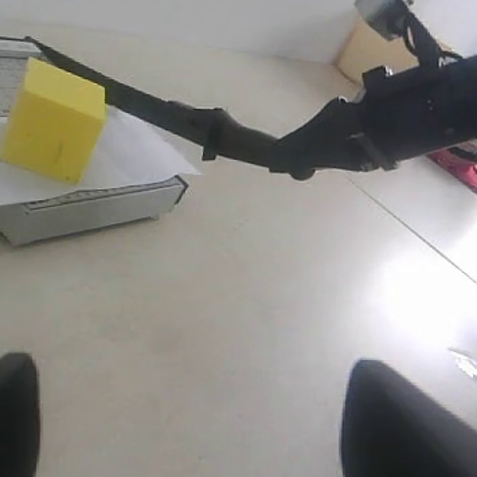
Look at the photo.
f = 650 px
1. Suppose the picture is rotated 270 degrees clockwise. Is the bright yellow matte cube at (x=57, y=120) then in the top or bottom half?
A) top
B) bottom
B
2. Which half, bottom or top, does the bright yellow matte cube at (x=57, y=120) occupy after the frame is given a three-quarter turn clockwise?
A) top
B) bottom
B
